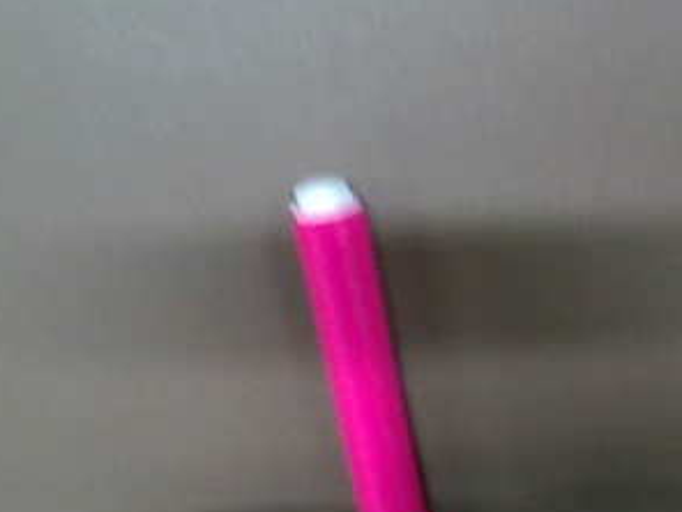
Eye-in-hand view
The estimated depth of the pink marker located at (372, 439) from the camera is 20.5 cm.
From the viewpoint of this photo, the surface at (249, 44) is 19.9 cm away.
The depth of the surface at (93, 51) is 20.1 cm.
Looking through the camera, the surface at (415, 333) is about 20.9 cm away.
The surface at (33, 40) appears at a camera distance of 20.1 cm.
